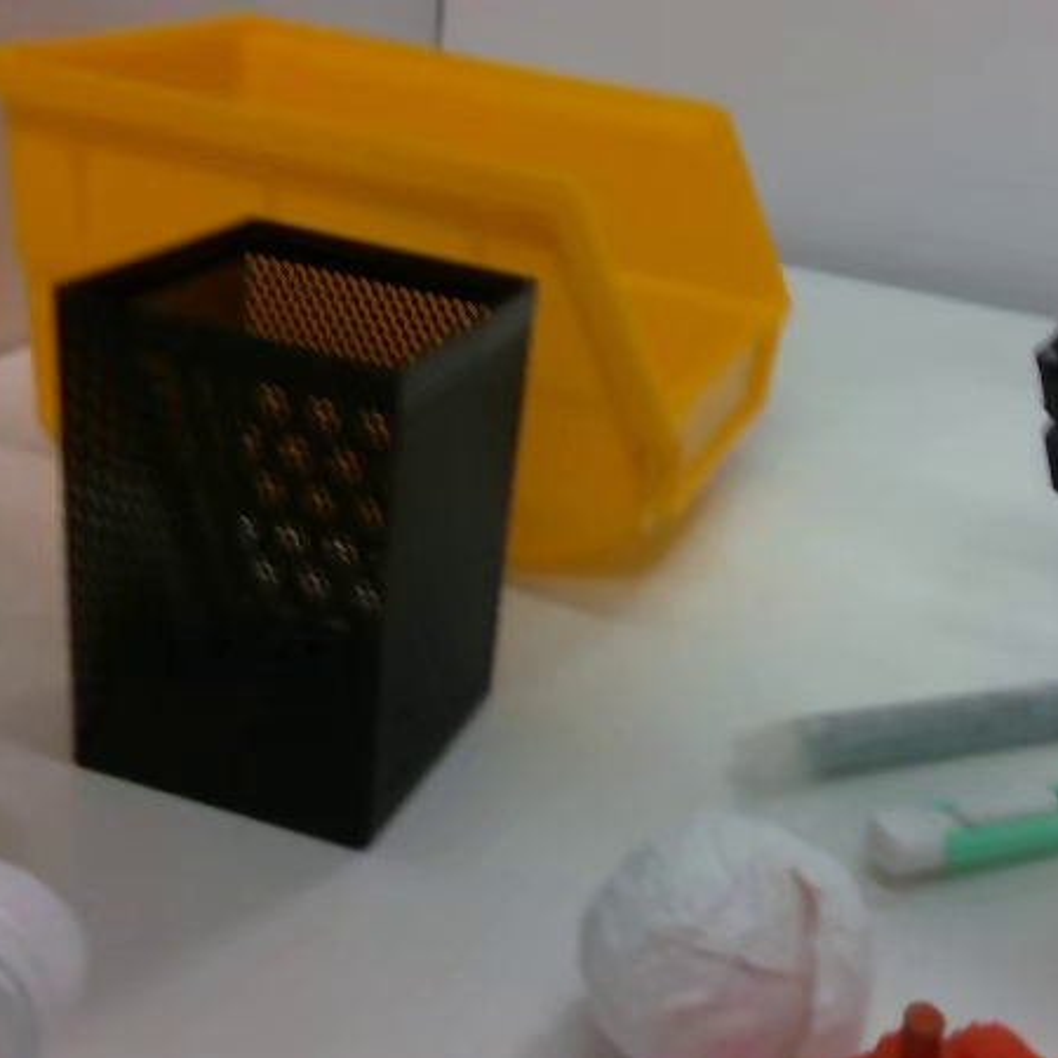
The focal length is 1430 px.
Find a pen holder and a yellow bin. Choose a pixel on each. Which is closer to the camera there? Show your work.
Pen holder: at (290, 400), depth ≈ 25.9 cm
Yellow bin: at (165, 135), depth ≈ 38.3 cm
Comparison: 25.9 < 38.3
Closer: pen holder
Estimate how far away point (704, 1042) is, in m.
0.236
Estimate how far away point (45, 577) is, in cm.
38.5
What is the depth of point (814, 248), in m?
0.780
